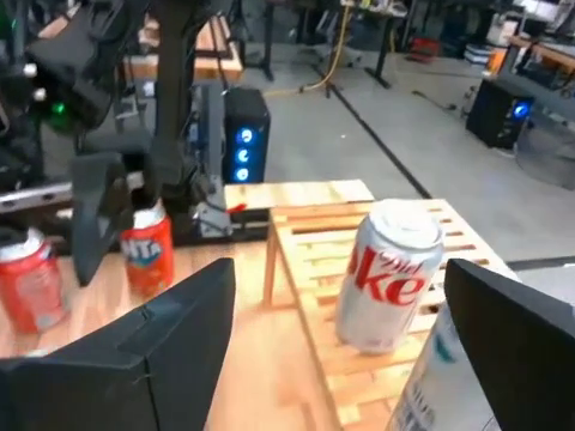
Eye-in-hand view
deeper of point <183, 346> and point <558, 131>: point <558, 131>
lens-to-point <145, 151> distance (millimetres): 258
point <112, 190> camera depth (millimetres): 248
